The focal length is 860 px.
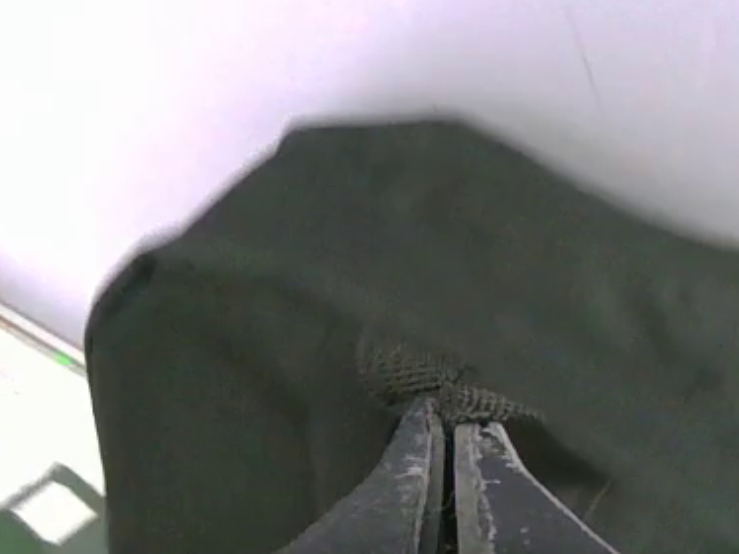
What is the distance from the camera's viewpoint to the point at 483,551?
0.08 metres

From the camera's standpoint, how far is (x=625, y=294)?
24.9 centimetres

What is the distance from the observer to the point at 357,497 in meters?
0.10

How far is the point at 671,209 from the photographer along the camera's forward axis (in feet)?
0.92

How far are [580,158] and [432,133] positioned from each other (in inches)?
2.03

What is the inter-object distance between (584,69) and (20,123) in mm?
359

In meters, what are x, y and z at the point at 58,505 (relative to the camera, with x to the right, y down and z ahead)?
(-0.204, 0.152, 0.580)

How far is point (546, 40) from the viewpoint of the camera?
266 millimetres

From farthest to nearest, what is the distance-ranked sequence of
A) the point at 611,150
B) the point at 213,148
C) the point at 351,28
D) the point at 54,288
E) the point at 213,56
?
1. the point at 54,288
2. the point at 213,148
3. the point at 213,56
4. the point at 351,28
5. the point at 611,150

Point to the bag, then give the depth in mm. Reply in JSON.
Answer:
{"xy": [678, 342], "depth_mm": 243}

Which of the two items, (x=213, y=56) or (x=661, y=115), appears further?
(x=213, y=56)

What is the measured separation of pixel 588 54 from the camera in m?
0.26

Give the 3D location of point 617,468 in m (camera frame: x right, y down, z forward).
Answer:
(0.065, 0.050, 0.216)

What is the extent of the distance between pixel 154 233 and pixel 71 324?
21.3 cm

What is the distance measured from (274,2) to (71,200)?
26.9cm

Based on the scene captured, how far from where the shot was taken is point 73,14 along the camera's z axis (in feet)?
1.33

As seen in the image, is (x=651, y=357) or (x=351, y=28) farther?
(x=351, y=28)

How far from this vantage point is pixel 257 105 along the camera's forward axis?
0.38 m
